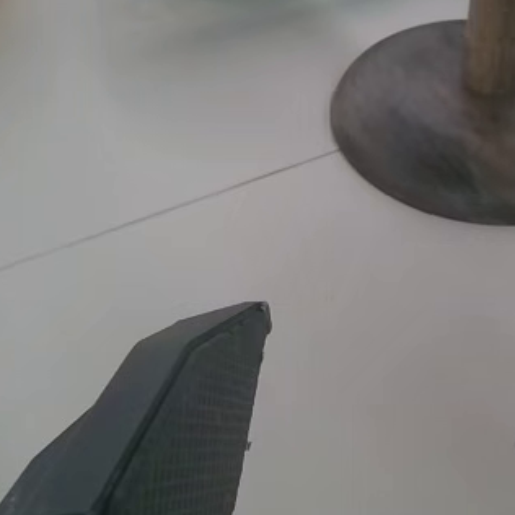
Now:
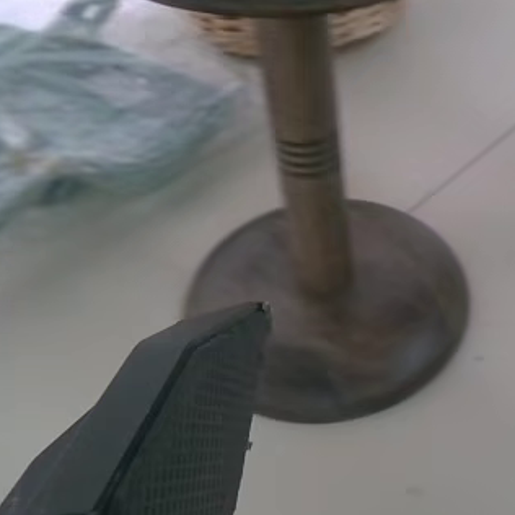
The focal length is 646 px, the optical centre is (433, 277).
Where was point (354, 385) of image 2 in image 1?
[495, 189]
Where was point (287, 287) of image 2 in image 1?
[449, 82]
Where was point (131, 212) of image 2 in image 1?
out of view
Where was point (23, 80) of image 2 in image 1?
out of view
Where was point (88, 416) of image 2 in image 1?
on the gripper
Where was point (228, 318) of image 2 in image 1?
on the gripper
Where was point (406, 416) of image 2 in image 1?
out of view
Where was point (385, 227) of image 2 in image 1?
out of view
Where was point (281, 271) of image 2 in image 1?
[447, 66]
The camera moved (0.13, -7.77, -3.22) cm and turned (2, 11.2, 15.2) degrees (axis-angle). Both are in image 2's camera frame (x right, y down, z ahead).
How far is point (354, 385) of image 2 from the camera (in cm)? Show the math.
Same point in image 1: (495, 189)
Lens distortion: small
With the camera's turn undone = (495, 189) rotated by (-2, -11.2, -15.2) degrees = (347, 215)
Disparity in y = 215 − 385 = -170 px
Pixels from centre = 215 − 277 = -62 px
Depth = (focal length × move down − pixels from centre × move ahead) ÷ disparity = (646 × (-7.77) − (-62) × (-3.22)) ÷ (-170) = (-5019.42 − 199.64) ÷ (-170) = -5219.06 ÷ (-170) = 30.7 cm
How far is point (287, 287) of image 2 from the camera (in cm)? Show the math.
Same point in image 1: (449, 82)
Lens distortion: small
With the camera's turn undone = (449, 82) rotated by (-2, -11.2, -15.2) degrees = (274, 122)
Disparity in y = 122 − 287 = -165 px
Pixels from centre = 122 − 277 = -155 px
Depth = (focal length × move down − pixels from centre × move ahead) ÷ disparity = (646 × (-7.77) − (-155) × (-3.22)) ÷ (-165) = (-5019.42 − 499.1) ÷ (-165) = -5518.52 ÷ (-165) = 33.4 cm
